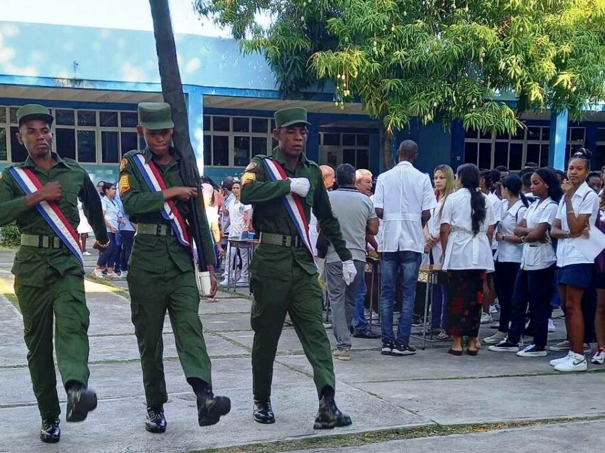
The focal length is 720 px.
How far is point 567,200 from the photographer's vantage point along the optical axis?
6.69 metres

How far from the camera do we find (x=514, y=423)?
4817 millimetres

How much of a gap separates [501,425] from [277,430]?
1.50 meters

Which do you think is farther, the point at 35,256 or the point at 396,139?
the point at 396,139

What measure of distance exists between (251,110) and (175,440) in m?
20.4

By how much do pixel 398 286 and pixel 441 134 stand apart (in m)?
17.2

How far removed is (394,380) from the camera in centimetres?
597

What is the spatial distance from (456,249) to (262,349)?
3013 mm

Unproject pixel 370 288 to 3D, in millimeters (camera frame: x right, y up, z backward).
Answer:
(830, -753, -8724)

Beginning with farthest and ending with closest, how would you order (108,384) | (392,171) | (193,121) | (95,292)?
(193,121), (95,292), (392,171), (108,384)

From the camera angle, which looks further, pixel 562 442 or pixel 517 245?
pixel 517 245

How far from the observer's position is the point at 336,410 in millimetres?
4591

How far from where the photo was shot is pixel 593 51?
16.8 m

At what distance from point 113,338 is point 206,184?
388 centimetres

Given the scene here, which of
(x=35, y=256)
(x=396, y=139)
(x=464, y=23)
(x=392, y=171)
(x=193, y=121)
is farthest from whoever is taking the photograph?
(x=396, y=139)

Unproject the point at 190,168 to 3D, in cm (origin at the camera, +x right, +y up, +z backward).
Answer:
(-71, 37, -457)

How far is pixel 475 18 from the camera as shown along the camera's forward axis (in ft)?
54.1

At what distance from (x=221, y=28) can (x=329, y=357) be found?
15312 millimetres

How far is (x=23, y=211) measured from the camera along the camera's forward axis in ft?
13.7

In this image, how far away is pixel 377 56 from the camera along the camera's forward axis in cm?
1583

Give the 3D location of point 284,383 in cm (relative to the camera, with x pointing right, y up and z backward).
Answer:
(-15, -127, -577)

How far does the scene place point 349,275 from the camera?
5655 millimetres

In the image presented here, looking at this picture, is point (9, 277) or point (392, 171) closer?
point (392, 171)
